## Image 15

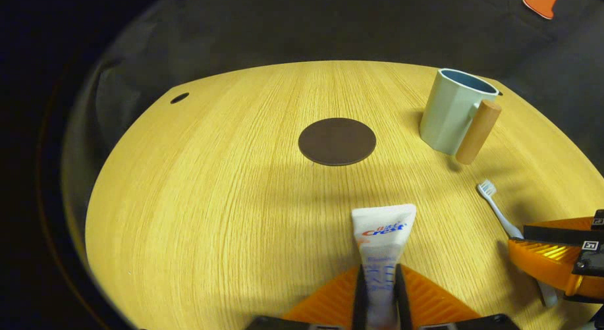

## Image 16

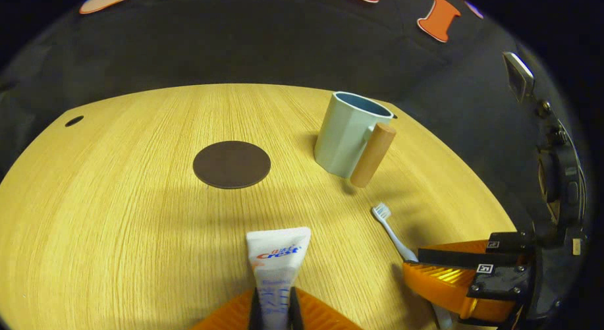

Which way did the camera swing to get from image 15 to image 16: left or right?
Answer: Right
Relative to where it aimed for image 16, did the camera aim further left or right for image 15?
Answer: Left
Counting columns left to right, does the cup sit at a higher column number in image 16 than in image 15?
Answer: No
